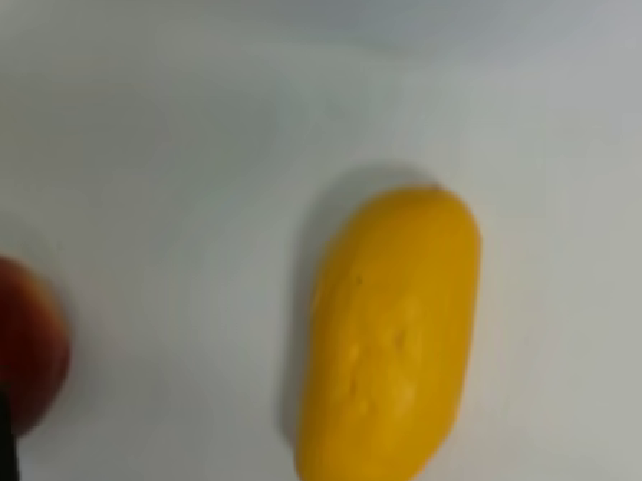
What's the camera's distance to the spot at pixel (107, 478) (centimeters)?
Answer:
34.6 cm.
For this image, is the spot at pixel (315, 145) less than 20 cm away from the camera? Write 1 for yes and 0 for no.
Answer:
0
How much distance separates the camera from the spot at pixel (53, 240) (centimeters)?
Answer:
35.9 cm.
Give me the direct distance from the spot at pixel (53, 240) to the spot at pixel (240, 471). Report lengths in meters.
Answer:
0.121 m.
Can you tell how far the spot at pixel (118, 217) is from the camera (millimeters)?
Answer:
355 mm.
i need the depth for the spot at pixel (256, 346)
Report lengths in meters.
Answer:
0.340 m.
